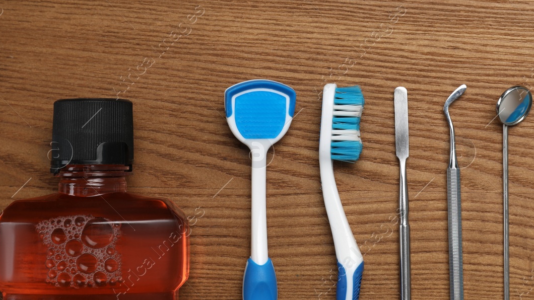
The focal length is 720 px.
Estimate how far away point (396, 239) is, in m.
0.33
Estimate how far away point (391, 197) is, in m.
0.33
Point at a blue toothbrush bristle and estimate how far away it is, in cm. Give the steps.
Location: (346, 124)
Edge pixels: (344, 161), (349, 86)
Span in the image = √((349 − 344)² + (161 − 86)²) = 75 px
Actual span ≈ 3.3 cm
Depth = focal length × actual span ÷ span in the image = 720 × 3.3 ÷ 75 = 31.7 cm
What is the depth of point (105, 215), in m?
0.30
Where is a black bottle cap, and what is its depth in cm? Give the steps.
Location: (92, 133)
Edge pixels: (53, 138), (133, 127)
Span in the image = √((133 − 53)² + (138 − 127)²) = 81 px
Actual span ≈ 3.4 cm
Depth = focal length × actual span ÷ span in the image = 720 × 3.4 ÷ 81 = 30.2 cm
